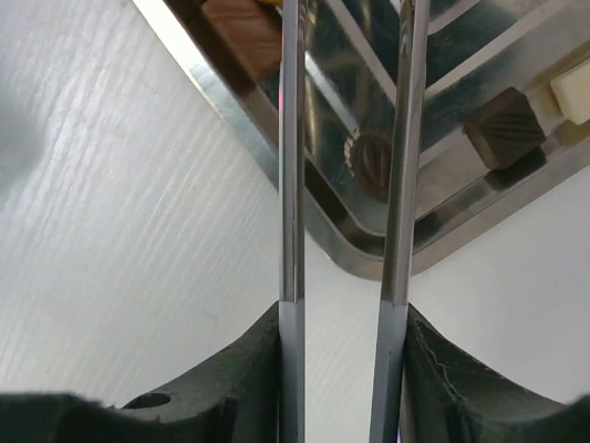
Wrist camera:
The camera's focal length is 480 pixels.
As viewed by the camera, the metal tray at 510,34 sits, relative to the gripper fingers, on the right.
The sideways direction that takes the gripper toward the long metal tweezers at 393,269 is right.
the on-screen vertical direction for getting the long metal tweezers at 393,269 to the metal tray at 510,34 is up
